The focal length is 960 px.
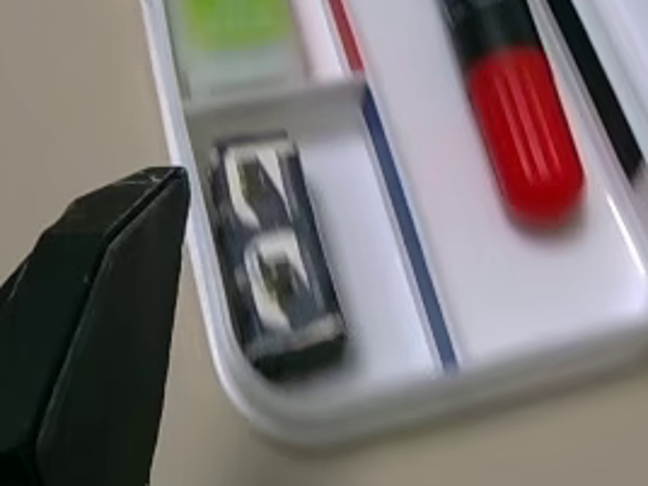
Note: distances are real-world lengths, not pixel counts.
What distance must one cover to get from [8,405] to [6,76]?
122mm

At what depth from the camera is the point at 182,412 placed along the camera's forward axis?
162mm

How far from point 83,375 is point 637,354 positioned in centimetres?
11.2

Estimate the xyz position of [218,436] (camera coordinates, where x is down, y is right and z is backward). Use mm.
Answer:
(31, -17, -161)

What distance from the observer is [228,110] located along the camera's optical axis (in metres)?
0.18

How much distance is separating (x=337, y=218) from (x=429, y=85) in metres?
0.04

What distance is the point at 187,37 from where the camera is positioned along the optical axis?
0.613ft

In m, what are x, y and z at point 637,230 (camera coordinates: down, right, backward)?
(-0.002, 0.058, -0.175)

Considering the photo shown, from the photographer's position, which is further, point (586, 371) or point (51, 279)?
point (586, 371)

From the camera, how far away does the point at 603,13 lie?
0.19 metres

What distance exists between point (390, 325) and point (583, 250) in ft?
0.13

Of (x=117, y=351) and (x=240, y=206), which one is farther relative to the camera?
(x=240, y=206)

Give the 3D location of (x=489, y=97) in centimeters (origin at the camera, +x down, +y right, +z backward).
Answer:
(-2.8, 3.2, -17.9)

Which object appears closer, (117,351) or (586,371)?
(117,351)

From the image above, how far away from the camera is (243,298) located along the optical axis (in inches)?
6.41

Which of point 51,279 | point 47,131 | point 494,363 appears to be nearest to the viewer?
point 51,279

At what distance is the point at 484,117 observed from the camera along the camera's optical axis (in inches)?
7.09

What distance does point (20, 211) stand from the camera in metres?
0.18

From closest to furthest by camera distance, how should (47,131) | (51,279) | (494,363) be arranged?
(51,279) < (494,363) < (47,131)

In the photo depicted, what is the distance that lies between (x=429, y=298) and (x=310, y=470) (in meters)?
0.04

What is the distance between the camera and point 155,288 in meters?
0.11

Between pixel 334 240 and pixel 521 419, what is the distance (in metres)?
0.04

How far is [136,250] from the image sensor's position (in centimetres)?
10.5
